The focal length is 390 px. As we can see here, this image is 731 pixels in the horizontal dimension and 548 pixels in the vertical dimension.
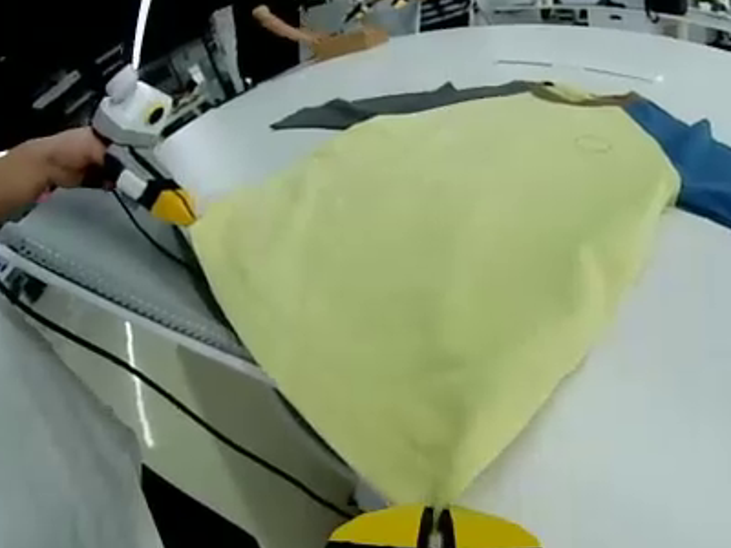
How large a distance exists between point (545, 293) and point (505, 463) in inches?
3.14

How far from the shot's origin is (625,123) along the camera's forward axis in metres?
0.267

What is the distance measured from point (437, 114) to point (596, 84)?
0.221 meters

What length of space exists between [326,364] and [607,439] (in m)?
0.128

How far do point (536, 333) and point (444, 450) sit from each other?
0.205 ft

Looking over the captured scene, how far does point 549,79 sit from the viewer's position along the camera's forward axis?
436 millimetres

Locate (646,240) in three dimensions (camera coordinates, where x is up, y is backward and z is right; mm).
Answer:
(22, -164, 144)

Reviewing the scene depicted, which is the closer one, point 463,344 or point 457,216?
point 463,344

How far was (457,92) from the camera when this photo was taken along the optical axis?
0.459 metres

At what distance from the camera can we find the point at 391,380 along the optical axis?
0.158 metres

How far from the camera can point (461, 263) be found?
19.8 cm

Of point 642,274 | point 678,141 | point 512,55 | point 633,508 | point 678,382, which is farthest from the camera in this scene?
point 512,55

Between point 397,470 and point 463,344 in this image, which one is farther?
point 463,344

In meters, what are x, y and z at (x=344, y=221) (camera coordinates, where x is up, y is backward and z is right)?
(0.037, -0.276, -0.015)

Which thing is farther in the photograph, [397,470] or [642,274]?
[642,274]

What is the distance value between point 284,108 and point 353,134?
1.508ft

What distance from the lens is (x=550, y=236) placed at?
18.8cm

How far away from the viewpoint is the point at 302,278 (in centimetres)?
24.2

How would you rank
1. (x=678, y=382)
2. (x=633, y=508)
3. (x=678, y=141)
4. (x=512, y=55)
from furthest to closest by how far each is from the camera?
(x=512, y=55) → (x=678, y=141) → (x=678, y=382) → (x=633, y=508)

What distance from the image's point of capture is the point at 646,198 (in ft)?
0.599

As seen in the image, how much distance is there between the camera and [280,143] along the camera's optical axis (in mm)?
546

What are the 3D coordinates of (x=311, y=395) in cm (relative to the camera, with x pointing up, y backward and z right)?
(-5.5, -17.2, -2.6)
